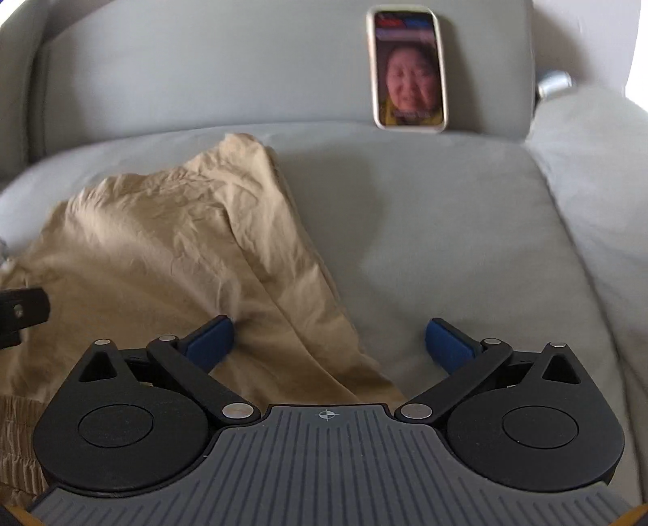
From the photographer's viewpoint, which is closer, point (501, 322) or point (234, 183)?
point (501, 322)

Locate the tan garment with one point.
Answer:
(170, 251)

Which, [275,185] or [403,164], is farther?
[403,164]

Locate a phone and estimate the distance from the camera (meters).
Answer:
[407,69], 0.254 meters

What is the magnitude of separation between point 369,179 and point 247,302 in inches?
5.57

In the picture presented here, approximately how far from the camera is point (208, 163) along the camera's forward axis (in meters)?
0.20

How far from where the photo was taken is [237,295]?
0.13 m

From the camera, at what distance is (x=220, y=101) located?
31.5 cm

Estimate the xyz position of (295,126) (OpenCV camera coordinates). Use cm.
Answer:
(-3.7, -14.7, 29.8)

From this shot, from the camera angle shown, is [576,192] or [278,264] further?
[576,192]

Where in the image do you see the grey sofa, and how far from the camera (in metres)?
(446, 243), 0.176 metres

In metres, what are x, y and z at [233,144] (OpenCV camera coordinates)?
(-0.070, -0.088, 0.201)

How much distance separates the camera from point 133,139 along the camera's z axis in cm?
32.7

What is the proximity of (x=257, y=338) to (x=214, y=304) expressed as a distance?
0.088ft

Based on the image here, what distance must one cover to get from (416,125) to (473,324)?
0.23m

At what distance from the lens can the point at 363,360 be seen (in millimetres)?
115

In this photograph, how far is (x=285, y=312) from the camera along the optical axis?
0.13 m

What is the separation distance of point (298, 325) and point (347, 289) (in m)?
0.04

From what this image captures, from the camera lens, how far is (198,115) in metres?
0.33

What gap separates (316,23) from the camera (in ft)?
0.83
